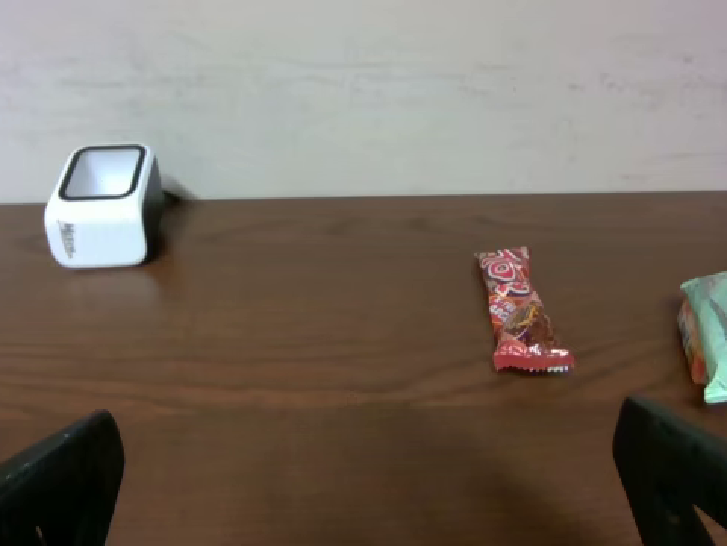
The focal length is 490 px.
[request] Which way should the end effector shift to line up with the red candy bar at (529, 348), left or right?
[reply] I'd say right.
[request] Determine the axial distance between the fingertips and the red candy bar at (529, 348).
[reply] I'd say 0.216 m.
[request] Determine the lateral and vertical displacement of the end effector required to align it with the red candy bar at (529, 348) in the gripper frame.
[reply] It's 0.117 m to the right and 0.118 m down.
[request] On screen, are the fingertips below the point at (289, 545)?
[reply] No.
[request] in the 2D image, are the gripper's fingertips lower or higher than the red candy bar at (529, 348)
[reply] The gripper's fingertips are lower in the 2D image.
